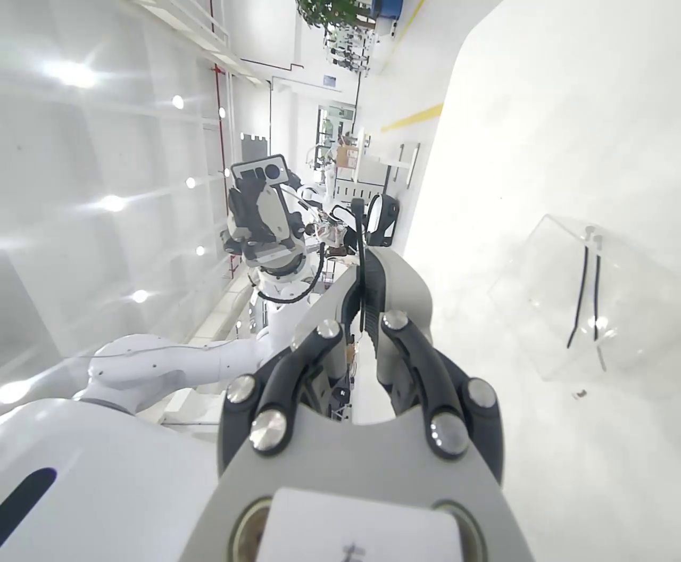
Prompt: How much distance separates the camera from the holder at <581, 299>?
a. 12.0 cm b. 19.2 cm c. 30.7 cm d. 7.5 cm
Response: b. 19.2 cm

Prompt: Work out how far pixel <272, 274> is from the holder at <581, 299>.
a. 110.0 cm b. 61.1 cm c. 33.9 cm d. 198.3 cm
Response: c. 33.9 cm

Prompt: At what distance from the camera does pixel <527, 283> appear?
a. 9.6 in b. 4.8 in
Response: a. 9.6 in

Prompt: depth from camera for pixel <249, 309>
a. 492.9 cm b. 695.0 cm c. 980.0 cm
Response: b. 695.0 cm

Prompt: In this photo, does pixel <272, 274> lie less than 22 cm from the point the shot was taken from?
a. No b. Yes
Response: a. No

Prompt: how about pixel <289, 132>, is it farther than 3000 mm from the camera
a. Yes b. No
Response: a. Yes

